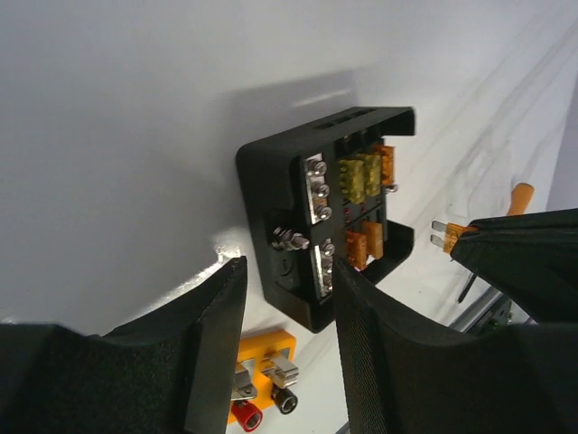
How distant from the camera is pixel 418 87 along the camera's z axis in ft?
0.747

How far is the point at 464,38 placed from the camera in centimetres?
25.4

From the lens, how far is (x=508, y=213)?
1.316ft

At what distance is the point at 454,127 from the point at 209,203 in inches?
8.71

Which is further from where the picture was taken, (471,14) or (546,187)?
(546,187)

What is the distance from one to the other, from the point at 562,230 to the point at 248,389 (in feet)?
0.442

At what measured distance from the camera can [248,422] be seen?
161 mm

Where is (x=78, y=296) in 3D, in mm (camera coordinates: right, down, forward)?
(-71, 26, 118)

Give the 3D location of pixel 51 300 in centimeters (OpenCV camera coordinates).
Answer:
(-7.7, 2.6, 11.3)

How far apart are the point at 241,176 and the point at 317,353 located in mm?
134

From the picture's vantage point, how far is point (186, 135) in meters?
0.129

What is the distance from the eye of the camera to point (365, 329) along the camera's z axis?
3.21 inches

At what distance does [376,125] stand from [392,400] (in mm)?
131

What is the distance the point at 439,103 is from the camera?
0.826 feet

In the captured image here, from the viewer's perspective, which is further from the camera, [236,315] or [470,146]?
[470,146]

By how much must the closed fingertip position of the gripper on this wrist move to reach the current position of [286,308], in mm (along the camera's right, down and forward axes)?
(5, 24, 16)

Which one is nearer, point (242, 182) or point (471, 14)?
point (242, 182)

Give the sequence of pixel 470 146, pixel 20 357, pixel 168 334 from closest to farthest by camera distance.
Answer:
pixel 20 357 < pixel 168 334 < pixel 470 146

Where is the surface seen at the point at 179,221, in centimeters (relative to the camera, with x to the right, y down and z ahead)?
(-4.2, 0.1, 13.6)

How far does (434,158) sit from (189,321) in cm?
23.9

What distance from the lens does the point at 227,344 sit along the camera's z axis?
0.359ft

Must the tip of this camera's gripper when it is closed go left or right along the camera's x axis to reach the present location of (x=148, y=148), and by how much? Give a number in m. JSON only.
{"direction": "left", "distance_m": 0.042}

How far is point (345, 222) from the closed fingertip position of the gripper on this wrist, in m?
0.040

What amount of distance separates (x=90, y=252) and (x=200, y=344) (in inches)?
2.41

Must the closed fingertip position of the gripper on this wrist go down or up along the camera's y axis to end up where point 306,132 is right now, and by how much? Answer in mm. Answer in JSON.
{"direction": "up", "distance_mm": 54}

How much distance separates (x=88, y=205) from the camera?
4.45 inches

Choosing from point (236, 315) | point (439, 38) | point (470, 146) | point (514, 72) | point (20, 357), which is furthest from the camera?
point (514, 72)
